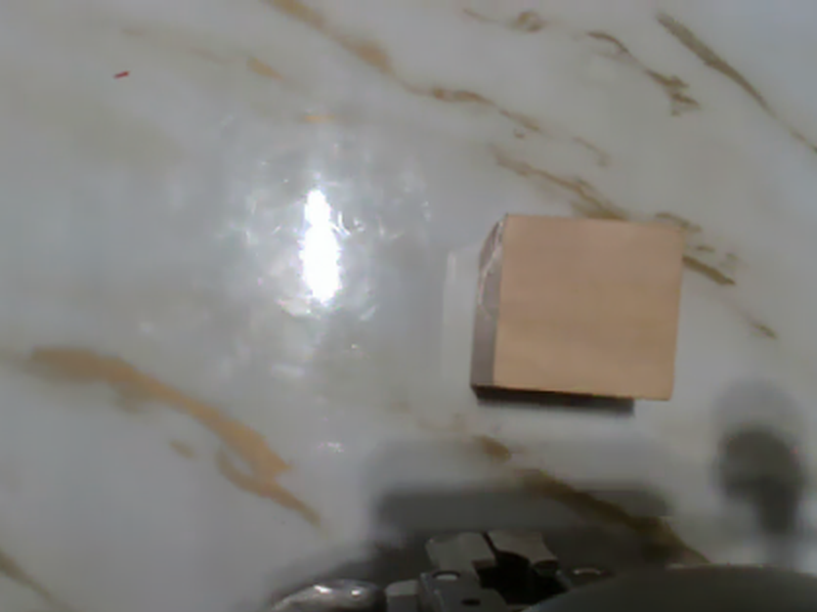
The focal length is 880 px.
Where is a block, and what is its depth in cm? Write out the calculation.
Location: (579, 276)
Edges: (572, 394), (583, 220)
Apparent size = √((583 − 572)² + (394 − 220)²) = 174 px
Real size ≈ 4.8 cm
Depth = focal length × real size / apparent size = 880 × 4.8 / 174 = 24.3 cm
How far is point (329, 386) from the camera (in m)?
0.295
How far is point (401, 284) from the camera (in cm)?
29.5
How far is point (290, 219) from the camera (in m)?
0.296
